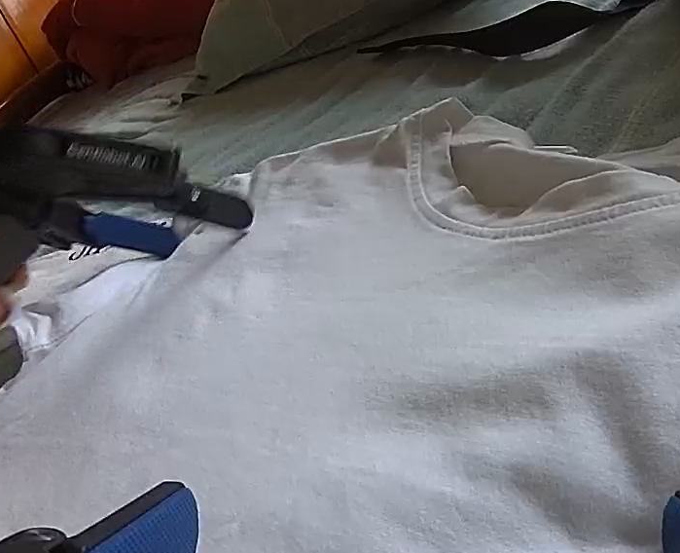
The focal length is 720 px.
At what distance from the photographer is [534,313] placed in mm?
204

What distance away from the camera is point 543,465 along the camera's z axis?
0.159m

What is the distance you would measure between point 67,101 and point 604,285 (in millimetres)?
1213

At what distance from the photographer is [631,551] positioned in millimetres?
130

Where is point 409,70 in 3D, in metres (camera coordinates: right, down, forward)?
(0.044, -0.138, 0.469)

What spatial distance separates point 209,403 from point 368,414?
0.071 meters

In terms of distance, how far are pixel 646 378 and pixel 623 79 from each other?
0.207 metres

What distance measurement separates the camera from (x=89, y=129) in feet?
2.853

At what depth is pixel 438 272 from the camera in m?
0.249

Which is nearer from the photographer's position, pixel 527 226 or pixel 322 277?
pixel 527 226

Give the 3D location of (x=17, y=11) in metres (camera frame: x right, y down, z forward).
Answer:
(-0.670, -0.542, 1.310)

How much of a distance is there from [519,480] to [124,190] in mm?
223

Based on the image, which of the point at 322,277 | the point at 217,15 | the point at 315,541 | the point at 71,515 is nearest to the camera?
the point at 315,541

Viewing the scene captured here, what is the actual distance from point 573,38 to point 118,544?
0.380m

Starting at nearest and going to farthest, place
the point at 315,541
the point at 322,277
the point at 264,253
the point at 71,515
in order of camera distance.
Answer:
the point at 315,541 < the point at 71,515 < the point at 322,277 < the point at 264,253

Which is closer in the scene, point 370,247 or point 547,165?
point 547,165

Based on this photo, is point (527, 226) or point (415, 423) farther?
point (527, 226)

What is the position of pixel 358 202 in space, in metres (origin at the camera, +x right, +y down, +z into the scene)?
(0.008, -0.033, 0.328)

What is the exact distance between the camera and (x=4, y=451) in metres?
0.300

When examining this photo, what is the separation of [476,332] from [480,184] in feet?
0.295

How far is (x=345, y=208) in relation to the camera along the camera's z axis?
32.9 cm

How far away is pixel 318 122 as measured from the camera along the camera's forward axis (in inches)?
18.45

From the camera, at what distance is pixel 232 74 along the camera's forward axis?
0.688 metres
